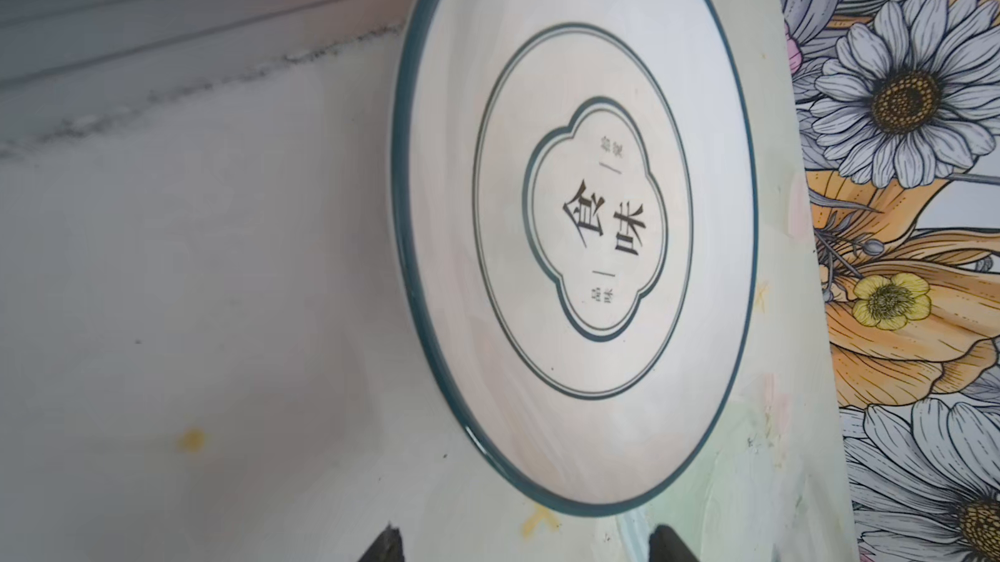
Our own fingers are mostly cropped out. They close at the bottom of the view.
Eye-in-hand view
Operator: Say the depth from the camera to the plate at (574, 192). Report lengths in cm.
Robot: 15.7 cm
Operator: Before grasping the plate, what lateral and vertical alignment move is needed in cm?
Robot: right by 1.6 cm, up by 5.6 cm
